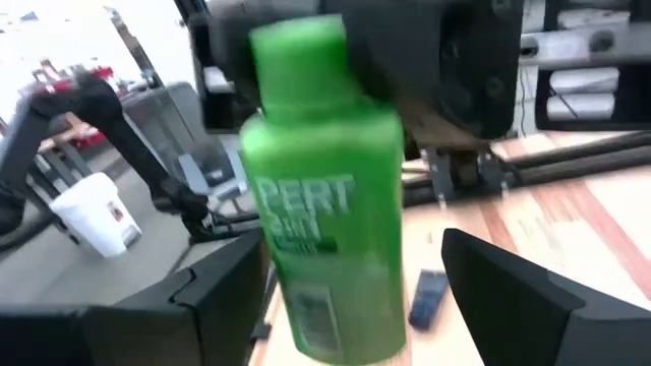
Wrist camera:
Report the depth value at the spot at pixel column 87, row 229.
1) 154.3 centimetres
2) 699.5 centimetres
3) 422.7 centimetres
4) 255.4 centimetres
4)
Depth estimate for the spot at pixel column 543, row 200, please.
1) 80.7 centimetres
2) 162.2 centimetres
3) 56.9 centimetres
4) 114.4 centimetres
3)
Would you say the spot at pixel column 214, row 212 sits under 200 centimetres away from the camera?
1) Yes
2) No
1)
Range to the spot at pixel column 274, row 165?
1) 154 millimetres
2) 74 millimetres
2)
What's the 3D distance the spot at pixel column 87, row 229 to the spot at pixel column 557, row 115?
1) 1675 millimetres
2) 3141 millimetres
2)
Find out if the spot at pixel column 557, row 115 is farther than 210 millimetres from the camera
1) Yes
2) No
2)
